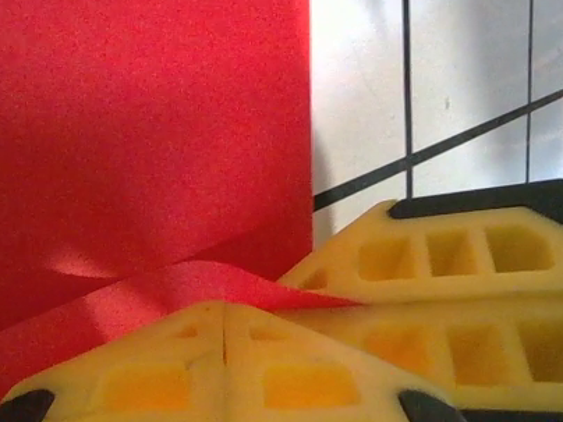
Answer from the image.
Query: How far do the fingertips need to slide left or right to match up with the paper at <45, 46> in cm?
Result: About 2.6 centimeters left, I think.
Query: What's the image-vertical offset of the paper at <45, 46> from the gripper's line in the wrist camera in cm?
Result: The paper at <45, 46> is 4.8 centimeters up.
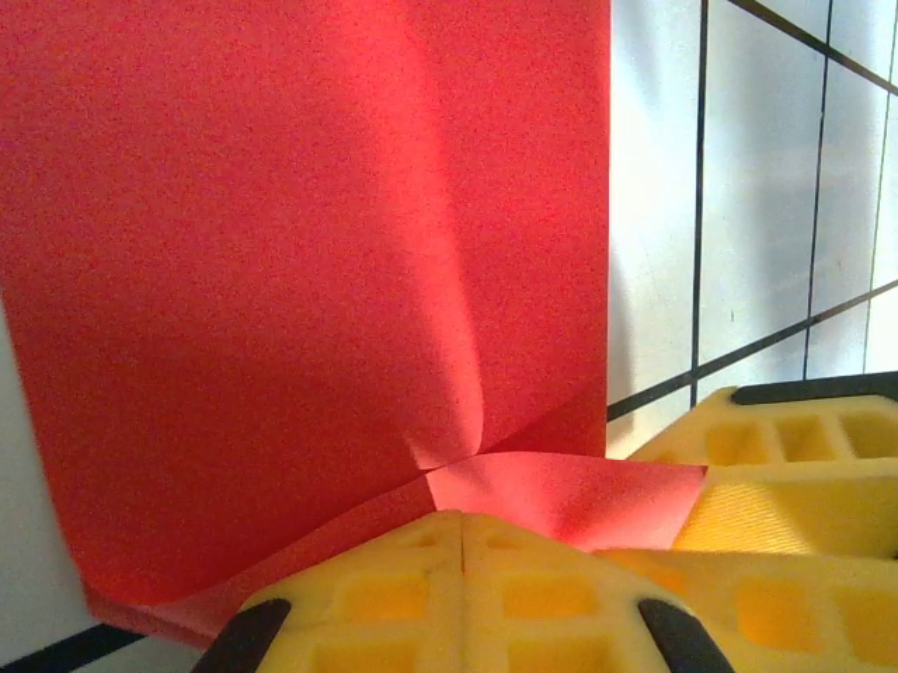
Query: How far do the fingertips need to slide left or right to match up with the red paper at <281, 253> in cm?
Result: About 2.2 centimeters left, I think.
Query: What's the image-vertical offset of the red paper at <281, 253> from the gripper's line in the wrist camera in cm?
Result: The red paper at <281, 253> is 5.1 centimeters up.
